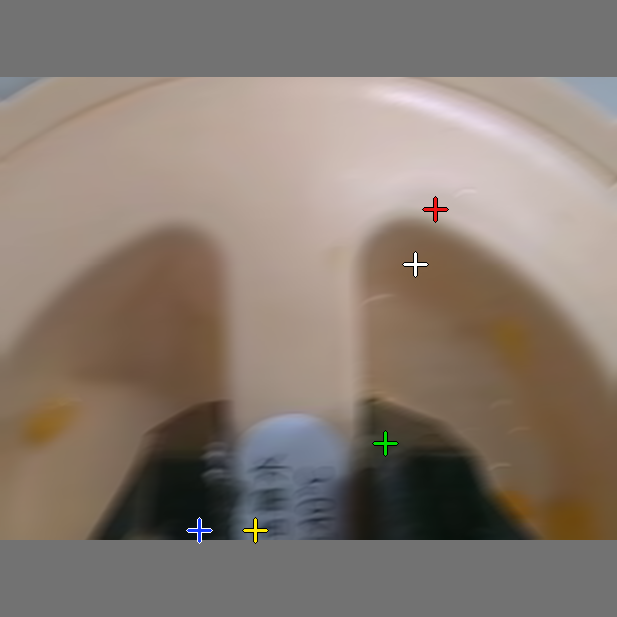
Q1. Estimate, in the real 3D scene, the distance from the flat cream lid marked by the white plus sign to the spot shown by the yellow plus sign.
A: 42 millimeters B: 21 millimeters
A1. A

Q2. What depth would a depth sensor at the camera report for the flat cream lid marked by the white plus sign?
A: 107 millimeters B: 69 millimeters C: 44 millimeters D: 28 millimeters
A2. A

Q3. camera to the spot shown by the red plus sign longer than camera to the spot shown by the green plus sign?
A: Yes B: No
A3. A

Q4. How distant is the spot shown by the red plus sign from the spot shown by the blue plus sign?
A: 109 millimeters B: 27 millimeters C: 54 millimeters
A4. C

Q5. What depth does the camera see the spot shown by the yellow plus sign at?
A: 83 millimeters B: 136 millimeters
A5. A

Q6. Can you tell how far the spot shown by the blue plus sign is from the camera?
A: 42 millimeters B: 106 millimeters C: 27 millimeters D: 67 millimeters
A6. D

